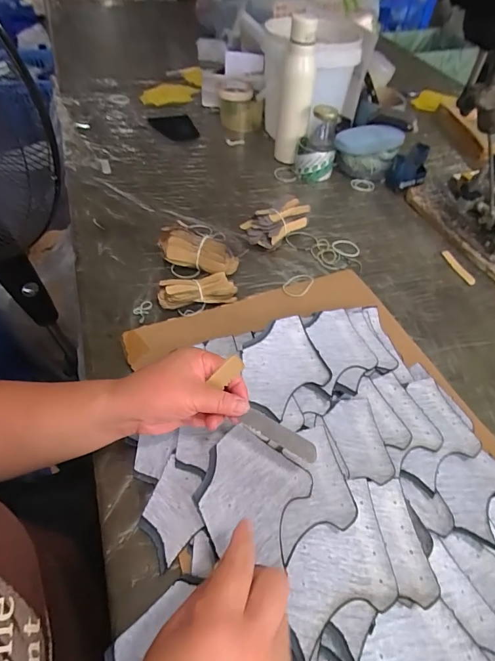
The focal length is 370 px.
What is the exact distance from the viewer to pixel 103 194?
28.56 inches

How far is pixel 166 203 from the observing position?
71.1cm

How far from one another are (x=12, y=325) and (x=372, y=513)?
954 mm

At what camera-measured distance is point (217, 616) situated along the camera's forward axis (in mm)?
192

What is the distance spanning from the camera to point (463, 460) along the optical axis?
1.215 feet

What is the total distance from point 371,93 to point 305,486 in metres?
0.838

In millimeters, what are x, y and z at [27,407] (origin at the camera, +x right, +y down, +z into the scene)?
(-189, 69, 327)

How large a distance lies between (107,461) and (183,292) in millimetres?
242

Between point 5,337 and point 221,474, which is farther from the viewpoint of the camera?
point 5,337

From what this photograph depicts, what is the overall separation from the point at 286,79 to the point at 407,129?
0.267 metres

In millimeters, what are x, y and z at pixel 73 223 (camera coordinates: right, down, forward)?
(-292, -175, 666)

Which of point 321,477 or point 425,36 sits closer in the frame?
point 321,477

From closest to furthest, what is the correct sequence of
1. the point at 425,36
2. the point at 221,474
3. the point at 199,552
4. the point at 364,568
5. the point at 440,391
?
1. the point at 364,568
2. the point at 199,552
3. the point at 221,474
4. the point at 440,391
5. the point at 425,36

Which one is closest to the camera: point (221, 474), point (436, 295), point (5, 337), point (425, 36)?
point (221, 474)

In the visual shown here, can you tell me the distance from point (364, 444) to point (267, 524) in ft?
0.425

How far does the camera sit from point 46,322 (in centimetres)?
84.8

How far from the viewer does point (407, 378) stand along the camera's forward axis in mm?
445

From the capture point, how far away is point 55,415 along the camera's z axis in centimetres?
32.4

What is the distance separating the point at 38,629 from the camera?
0.228 metres

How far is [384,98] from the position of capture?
89.0 cm

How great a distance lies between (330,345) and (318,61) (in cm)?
60.5

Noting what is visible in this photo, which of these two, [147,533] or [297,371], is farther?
[297,371]

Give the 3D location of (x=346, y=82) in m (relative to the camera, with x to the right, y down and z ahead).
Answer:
(0.221, -0.533, 0.846)
